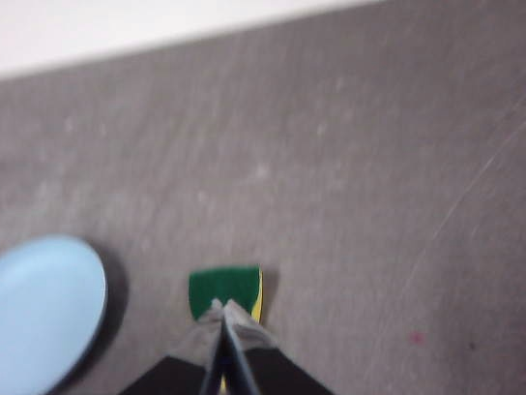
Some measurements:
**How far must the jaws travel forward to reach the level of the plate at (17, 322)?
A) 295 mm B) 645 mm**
A) 295 mm

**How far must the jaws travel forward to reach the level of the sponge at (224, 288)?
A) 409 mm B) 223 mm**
B) 223 mm

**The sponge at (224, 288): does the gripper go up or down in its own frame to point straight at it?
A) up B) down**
B) down

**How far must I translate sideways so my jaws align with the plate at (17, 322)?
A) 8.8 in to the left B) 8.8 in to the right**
A) 8.8 in to the left

